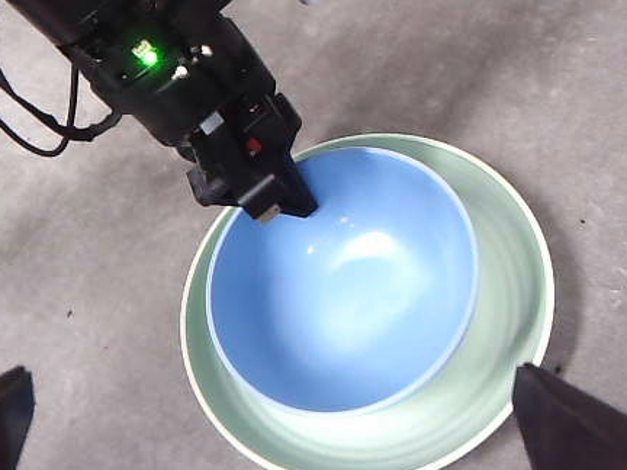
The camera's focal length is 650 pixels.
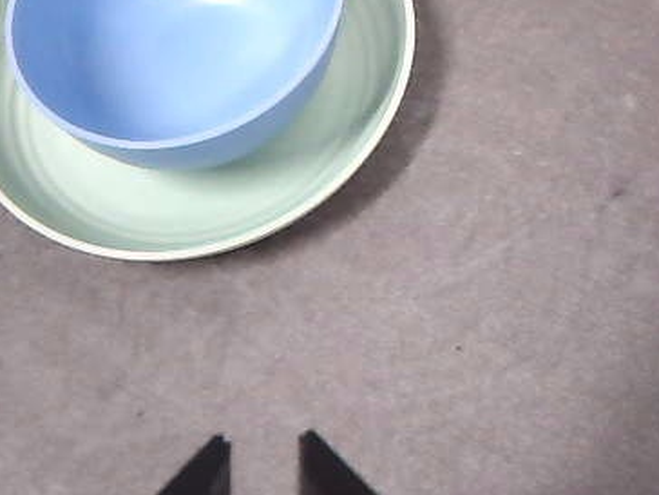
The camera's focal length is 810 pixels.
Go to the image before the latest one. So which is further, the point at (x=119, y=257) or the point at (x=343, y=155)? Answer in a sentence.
For the point at (x=119, y=257) versus the point at (x=343, y=155), the deeper object is the point at (x=119, y=257).

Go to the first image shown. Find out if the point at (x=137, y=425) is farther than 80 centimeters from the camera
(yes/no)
No

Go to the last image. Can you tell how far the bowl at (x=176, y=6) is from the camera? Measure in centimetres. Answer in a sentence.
Looking through the camera, the bowl at (x=176, y=6) is about 37.6 centimeters away.

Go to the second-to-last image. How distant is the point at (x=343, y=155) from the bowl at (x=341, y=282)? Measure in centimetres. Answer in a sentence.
The real-world distance between the bowl at (x=341, y=282) and the point at (x=343, y=155) is approximately 7.4 centimeters.

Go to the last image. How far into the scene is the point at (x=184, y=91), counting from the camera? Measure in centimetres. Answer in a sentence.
Measured from the camera, the point at (x=184, y=91) is 36.3 centimeters away.

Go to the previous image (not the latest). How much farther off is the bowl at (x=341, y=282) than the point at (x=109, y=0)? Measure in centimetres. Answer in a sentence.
The bowl at (x=341, y=282) is more remote from the camera than the point at (x=109, y=0) by 13.3 centimeters.

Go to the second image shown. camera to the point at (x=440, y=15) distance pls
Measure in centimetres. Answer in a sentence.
The point at (x=440, y=15) has a depth from the camera of 37.4 centimeters.

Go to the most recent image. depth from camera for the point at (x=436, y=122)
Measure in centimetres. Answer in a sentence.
The point at (x=436, y=122) appears at a camera distance of 35.1 centimeters.

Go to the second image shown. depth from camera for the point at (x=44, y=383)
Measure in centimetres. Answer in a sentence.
The distance between the lens and the point at (x=44, y=383) is 32.1 centimeters.

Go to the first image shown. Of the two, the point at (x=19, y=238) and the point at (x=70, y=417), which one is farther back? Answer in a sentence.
Of the point at (x=19, y=238) and the point at (x=70, y=417), the camera is farther from the point at (x=19, y=238).

